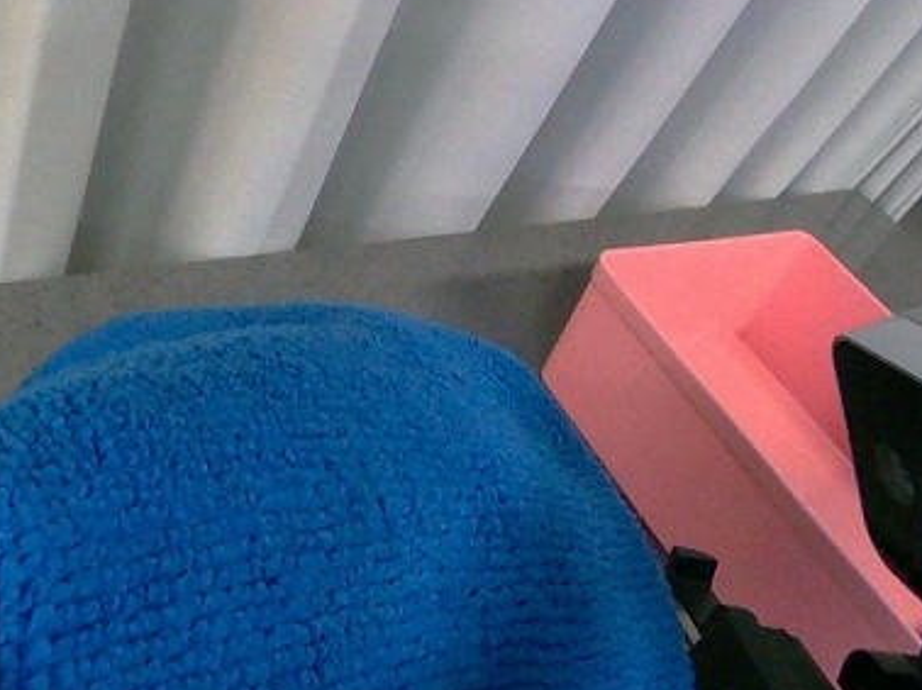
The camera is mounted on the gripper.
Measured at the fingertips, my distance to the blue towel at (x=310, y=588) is 23mm.
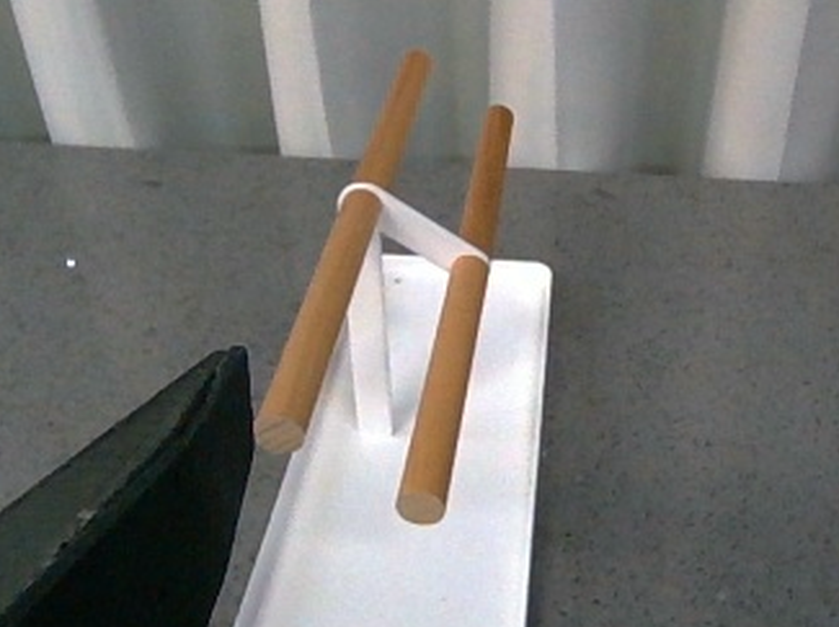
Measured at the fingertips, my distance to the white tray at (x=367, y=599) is 345mm.
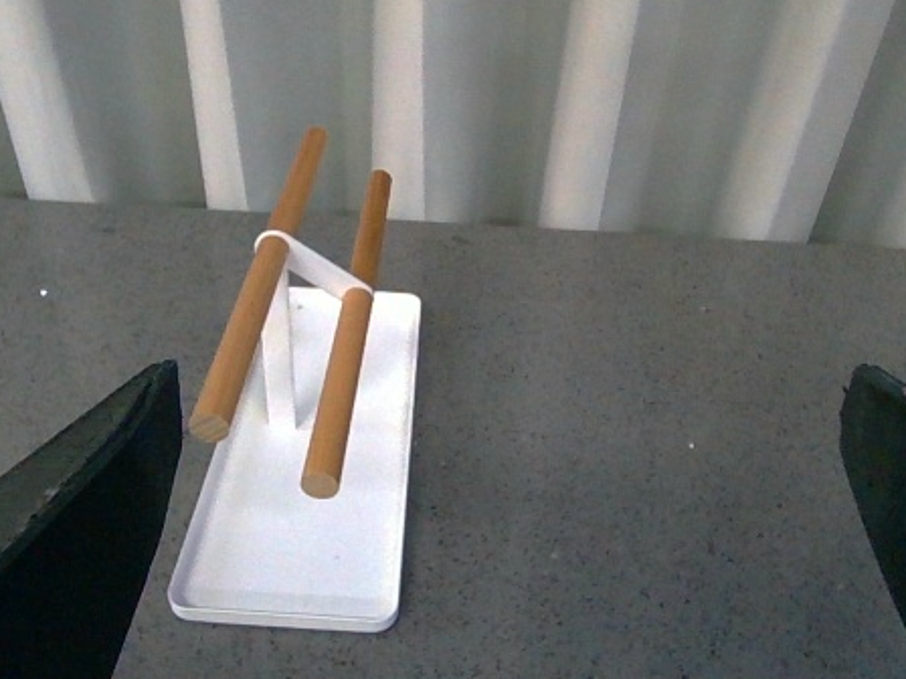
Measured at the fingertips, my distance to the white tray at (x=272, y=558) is 345mm.
